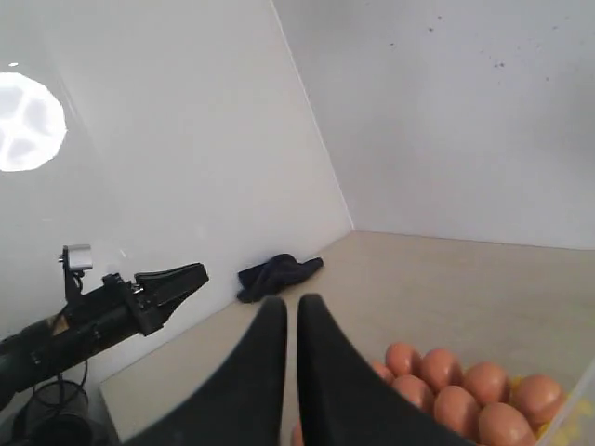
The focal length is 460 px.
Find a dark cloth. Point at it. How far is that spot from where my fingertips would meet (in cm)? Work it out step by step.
Where the fingertips would meet: at (294, 325), depth: about 12.0 cm
Dark cloth: at (278, 273), depth: about 102.8 cm
Forward = object depth - fingertip depth = 102.8 - 12.0 = 90.8 cm
Right of the fingertips: about -3.9 cm
Down from the fingertips: about 12.5 cm
Total distance = sqrt(forward^2 + right^2 + down^2) = sqrt(90.8^2 + (-3.9)^2 + 12.5^2) = 91.7 cm
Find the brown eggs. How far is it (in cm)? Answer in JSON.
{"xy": [465, 386], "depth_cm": 45.2}
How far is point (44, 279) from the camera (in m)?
0.872
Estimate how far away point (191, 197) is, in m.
1.011
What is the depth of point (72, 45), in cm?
88.1
